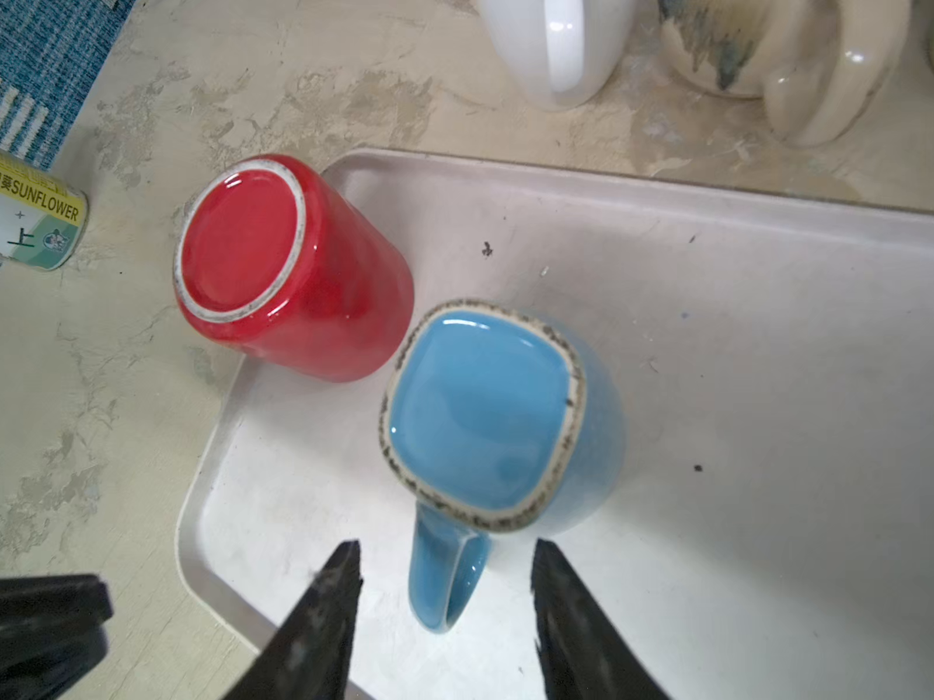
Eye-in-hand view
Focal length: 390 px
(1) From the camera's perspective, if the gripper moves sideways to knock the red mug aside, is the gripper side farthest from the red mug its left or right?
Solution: right
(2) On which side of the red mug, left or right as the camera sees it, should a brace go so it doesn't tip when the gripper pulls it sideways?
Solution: right
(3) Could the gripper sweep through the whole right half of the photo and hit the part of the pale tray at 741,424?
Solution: yes
